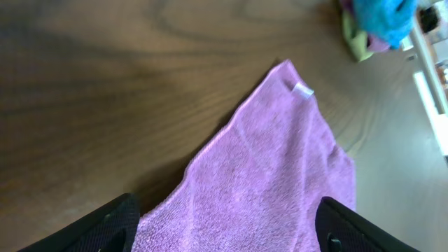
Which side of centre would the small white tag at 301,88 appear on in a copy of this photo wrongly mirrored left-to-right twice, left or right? right
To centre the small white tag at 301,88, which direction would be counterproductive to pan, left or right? left
